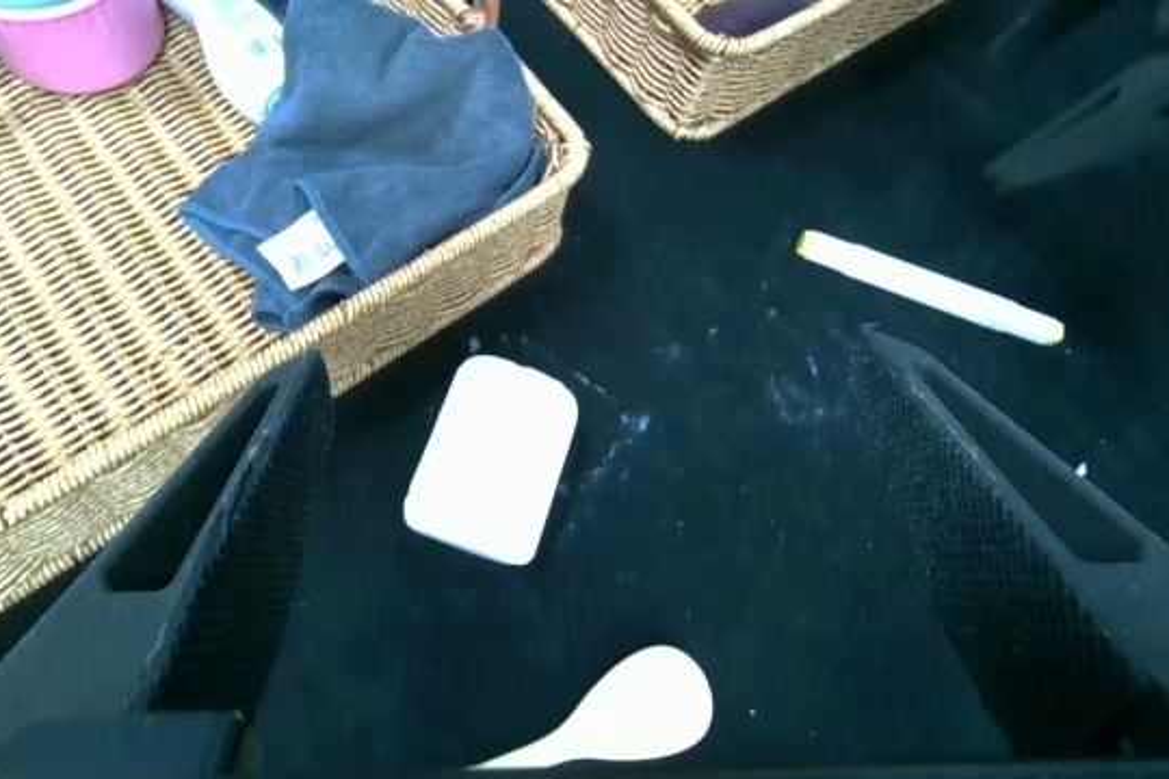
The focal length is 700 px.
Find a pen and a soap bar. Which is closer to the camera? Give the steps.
Pen: at (929, 291), depth: about 38.3 cm
Soap bar: at (494, 457), depth: about 30.5 cm
Comparison: 30.5 < 38.3
Closer to the camera: soap bar
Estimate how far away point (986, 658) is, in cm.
8.7
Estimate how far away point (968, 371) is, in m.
0.381
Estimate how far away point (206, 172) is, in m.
0.354
